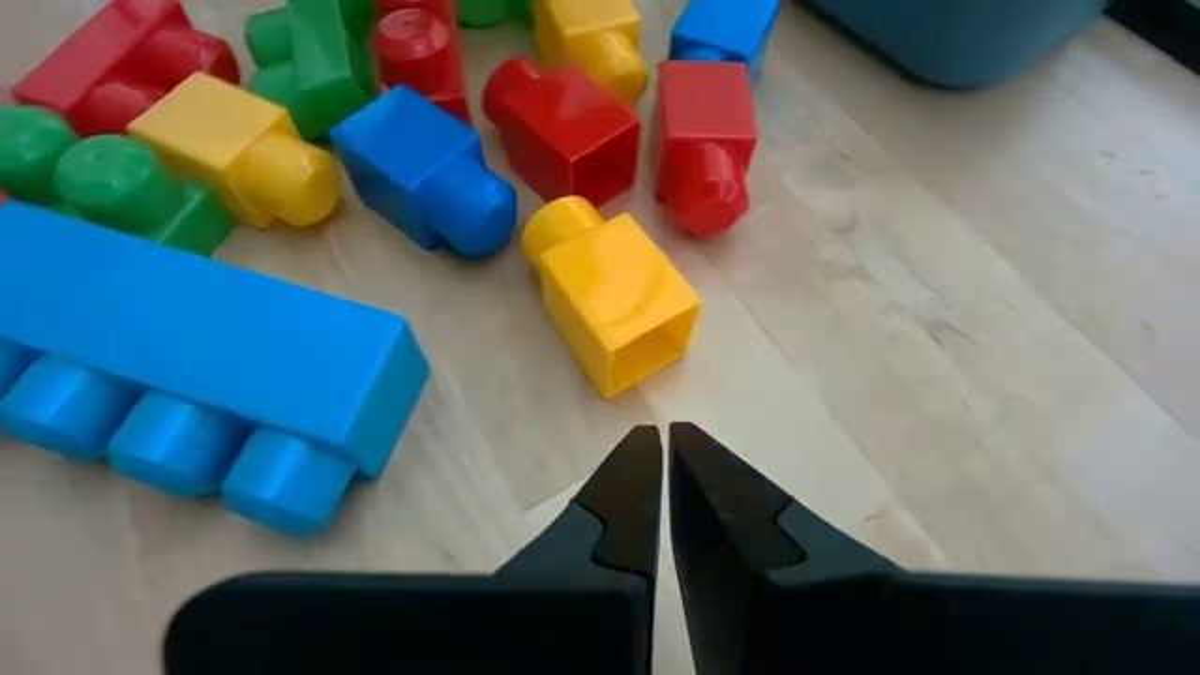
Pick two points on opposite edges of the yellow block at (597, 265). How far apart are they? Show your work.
Actual span: about 6.0 cm
Edge pixels: (557, 200), (661, 367)
Span in pixels = sqrt((661 - 557)^2 + (367 - 200)^2) = 197 px
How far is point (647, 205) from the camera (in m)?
0.222
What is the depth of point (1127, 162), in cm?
24.3
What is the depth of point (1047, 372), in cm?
19.4
